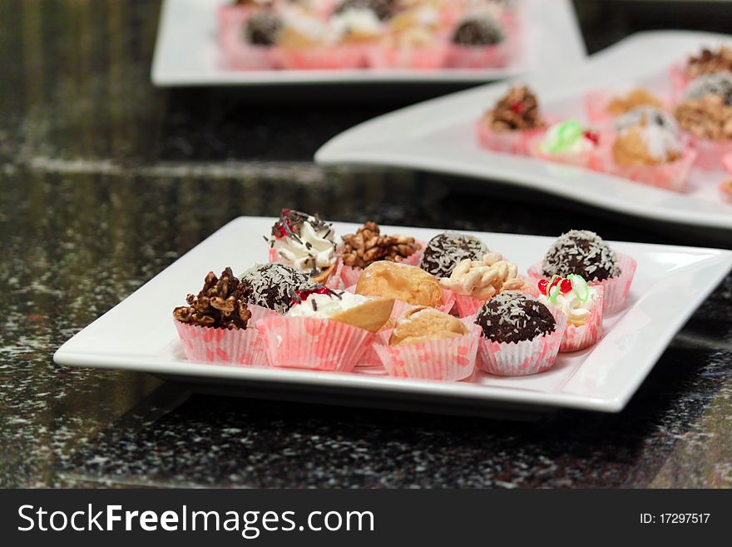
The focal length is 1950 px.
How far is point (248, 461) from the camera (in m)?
0.716
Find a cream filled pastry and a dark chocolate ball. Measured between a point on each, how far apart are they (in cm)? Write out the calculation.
Cream filled pastry: at (343, 308), depth ≈ 75.6 cm
Dark chocolate ball: at (514, 318), depth ≈ 75.8 cm
Difference across the image ≈ 6.7 cm
Depth difference = 75.8 - 75.6 = 0.2 cm
Distance = sqrt(difference across the image^2 + depth difference^2) = sqrt(6.7^2 + 0.2^2) = 6.7 cm
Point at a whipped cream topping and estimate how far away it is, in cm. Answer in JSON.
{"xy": [326, 305], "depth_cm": 76.2}
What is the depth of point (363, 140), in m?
1.056
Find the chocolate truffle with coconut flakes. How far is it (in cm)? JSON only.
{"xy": [581, 256], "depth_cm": 82.4}
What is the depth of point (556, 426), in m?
0.738
